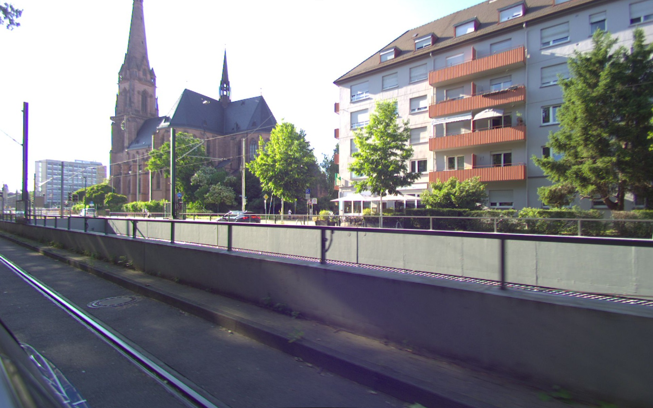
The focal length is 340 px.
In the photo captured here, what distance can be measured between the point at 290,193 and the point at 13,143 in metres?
17.6

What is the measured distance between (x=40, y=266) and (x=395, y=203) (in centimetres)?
2835

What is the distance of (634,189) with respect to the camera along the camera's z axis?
18860 millimetres

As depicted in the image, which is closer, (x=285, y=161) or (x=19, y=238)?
(x=19, y=238)

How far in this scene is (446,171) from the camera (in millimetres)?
28756

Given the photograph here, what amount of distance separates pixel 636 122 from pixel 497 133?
846cm

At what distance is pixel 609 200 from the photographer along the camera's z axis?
2278 cm

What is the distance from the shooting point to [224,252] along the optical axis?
19.3 m

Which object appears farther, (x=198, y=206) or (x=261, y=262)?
(x=198, y=206)

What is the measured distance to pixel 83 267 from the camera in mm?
8328

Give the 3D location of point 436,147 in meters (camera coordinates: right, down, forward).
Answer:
(9.99, -4.67, 29.41)

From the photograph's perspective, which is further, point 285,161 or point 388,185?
point 285,161

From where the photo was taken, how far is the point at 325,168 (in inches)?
2678

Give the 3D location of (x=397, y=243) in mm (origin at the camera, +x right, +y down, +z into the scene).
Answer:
(2678, 1408, 12020)

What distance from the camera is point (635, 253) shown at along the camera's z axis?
26.1 ft

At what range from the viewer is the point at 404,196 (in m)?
28.3

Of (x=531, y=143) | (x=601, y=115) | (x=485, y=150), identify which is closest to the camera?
(x=601, y=115)

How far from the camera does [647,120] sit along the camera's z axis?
1756 cm

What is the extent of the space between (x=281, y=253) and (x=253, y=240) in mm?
2140

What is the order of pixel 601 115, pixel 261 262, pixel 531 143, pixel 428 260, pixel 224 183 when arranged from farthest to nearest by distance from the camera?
1. pixel 224 183
2. pixel 531 143
3. pixel 601 115
4. pixel 261 262
5. pixel 428 260

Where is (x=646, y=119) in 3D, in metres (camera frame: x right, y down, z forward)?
(16.75, -4.17, 17.49)

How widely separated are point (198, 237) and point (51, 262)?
37.2 ft

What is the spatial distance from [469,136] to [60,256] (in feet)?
89.4
